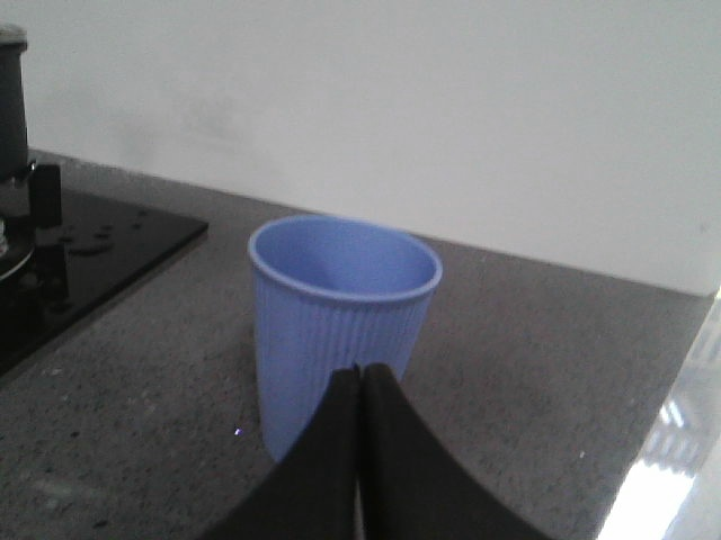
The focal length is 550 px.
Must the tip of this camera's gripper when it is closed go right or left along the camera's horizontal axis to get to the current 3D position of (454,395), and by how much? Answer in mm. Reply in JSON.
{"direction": "right", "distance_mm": 54}

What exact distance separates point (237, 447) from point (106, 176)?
1.296ft

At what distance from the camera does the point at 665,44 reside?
0.468 m

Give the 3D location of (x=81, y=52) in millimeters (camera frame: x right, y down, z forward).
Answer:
(-285, -208, 561)

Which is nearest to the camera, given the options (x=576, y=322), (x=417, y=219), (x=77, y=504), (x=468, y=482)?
(x=468, y=482)

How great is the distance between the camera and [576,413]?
0.345 m

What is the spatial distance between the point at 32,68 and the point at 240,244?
0.322m

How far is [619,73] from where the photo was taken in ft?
1.581

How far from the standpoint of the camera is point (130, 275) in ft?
1.260

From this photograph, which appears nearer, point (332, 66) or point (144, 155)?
point (332, 66)

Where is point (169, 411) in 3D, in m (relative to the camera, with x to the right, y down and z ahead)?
(-0.098, 0.077, 0.279)

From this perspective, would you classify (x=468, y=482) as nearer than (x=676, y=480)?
Yes

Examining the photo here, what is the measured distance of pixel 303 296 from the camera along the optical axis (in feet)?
0.657

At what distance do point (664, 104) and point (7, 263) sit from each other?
0.528m

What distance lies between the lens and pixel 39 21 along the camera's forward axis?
0.557 m

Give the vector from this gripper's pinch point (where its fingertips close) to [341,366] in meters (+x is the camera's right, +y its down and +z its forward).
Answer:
(-0.010, 0.010, 0.095)

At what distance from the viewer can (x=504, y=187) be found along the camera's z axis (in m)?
0.537

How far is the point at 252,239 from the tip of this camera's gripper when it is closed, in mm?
134

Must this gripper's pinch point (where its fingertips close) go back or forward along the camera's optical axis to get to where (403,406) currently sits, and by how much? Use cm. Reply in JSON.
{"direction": "back", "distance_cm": 2.4}

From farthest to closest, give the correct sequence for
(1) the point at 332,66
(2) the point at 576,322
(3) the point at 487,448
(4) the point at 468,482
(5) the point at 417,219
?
(5) the point at 417,219
(1) the point at 332,66
(2) the point at 576,322
(3) the point at 487,448
(4) the point at 468,482

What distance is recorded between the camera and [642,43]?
47.0 cm

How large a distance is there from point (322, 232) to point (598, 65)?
348mm

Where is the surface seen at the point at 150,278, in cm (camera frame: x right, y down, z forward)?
(-15.3, 1.4, 39.5)

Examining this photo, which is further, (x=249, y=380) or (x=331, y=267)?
(x=249, y=380)

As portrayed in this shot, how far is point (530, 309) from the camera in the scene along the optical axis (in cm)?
46.3

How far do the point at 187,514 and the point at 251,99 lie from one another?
1.360 ft

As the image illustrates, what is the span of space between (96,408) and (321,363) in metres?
0.132
